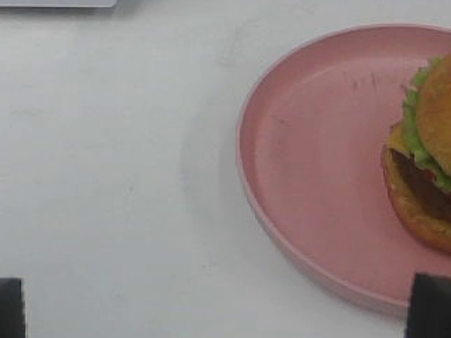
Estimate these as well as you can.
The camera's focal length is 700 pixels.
gripper needs to line up with the pink plate at <317, 116>. which way should it move sideways, left or right?
=> right
Is advancing the gripper 0.18 meters too little to take its fingertips up to the pink plate at <317, 116>?
=> yep
